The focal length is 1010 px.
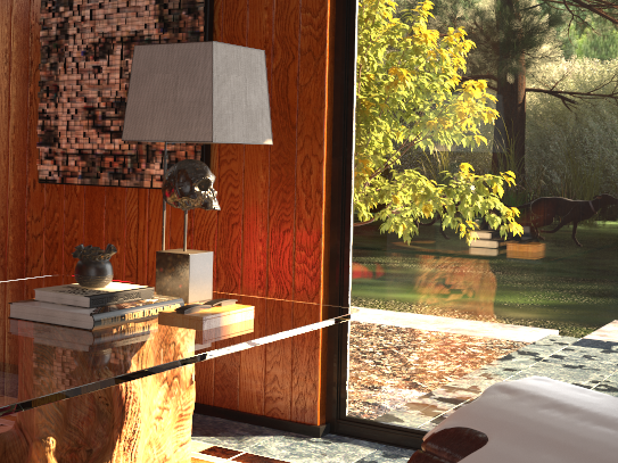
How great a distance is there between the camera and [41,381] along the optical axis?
185cm

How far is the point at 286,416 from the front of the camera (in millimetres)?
3958

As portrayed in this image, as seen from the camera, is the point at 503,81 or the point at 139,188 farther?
the point at 139,188

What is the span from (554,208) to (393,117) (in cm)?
67

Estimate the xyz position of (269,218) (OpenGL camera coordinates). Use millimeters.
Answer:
(-156, 49, -3948)

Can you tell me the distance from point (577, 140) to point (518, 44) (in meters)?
0.39

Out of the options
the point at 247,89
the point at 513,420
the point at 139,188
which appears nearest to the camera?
the point at 513,420

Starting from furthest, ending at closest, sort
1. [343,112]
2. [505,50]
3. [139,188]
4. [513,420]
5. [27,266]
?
[27,266]
[139,188]
[343,112]
[505,50]
[513,420]

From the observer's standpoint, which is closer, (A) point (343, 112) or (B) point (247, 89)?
(B) point (247, 89)

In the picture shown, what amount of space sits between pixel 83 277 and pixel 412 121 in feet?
5.19

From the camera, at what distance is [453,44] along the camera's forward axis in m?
3.63

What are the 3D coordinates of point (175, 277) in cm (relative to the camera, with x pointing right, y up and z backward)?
(-38, -13, -287)

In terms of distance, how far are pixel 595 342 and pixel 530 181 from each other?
0.57 meters

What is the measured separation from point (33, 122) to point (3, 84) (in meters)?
0.26

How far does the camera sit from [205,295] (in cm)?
293

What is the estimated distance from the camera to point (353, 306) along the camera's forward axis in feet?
12.7

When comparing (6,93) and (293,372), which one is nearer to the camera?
(293,372)

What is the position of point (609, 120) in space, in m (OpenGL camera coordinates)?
(0.98, 0.37, -3.40)

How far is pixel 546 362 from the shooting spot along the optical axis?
3.54 meters

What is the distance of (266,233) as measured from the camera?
3.96m

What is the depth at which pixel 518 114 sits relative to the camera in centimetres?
354

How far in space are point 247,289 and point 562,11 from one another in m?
1.57

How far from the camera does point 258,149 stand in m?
3.95
